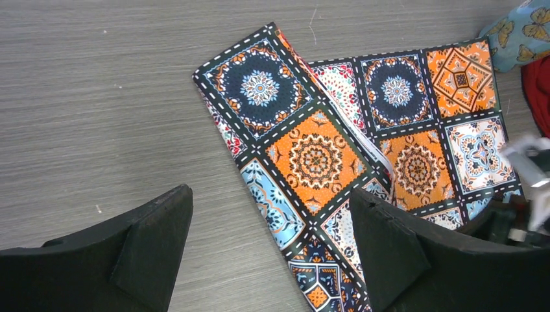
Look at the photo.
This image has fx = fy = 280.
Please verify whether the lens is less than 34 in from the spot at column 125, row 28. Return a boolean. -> True
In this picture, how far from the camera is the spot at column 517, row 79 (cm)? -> The depth of the spot at column 517, row 79 is 47.0 cm.
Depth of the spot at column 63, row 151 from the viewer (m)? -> From the viewpoint of this photo, the spot at column 63, row 151 is 0.312 m away.
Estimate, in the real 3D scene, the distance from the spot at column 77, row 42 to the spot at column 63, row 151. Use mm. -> The direct distance between the spot at column 77, row 42 and the spot at column 63, row 151 works out to 131 mm.
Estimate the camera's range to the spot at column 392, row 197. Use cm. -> The spot at column 392, row 197 appears at a camera distance of 38.6 cm.
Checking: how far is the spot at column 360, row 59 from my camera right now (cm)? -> From the viewpoint of this photo, the spot at column 360, row 59 is 40.4 cm away.
